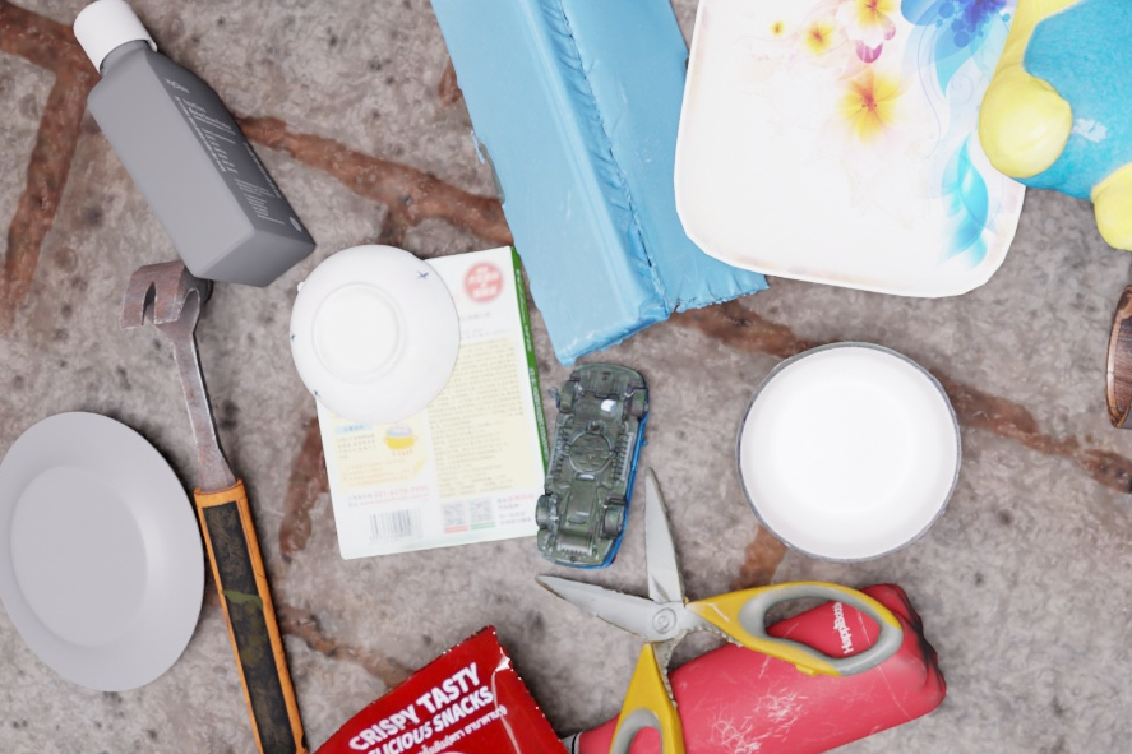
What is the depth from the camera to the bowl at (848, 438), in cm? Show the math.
Opposite edges: (736, 452), (962, 451)
True size parallel to the image plane ≈ 12.2 cm
Size in the image = √((962 - 736)² + (452 - 451)²) = 226 px
Focal length ≈ 1170 px
Depth = focal length × true size / size in the image = 1170 × 12.2 / 226 = 63.2 cm
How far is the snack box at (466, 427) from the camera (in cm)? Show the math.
Opposite edges: (431, 258), (472, 544)
True size parallel to the image plane ≈ 17.2 cm
Size in the image = √((472 - 431)² + (544 - 258)²) = 289 px
Depth = focal length × true size / size in the image = 1170 × 17.2 / 289 = 69.6 cm
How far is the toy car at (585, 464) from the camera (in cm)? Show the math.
Opposite edges: (608, 363), (573, 567)
True size parallel to the image plane ≈ 11.8 cm
Size in the image = √((608 - 573)² + (567 - 363)²) = 207 px
Depth = focal length × true size / size in the image = 1170 × 11.8 / 207 = 66.7 cm
